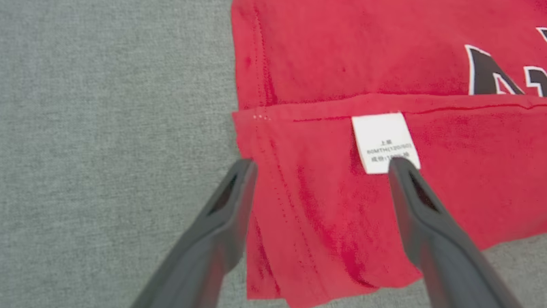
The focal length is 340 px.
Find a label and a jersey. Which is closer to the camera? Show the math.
Label: pixel (384, 143), depth ≈ 16.2 cm
Jersey: pixel (369, 18), depth ≈ 19.4 cm
Comparison: 16.2 < 19.4
Answer: label
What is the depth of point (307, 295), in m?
0.154
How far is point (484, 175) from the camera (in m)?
0.178
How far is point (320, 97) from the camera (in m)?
0.179
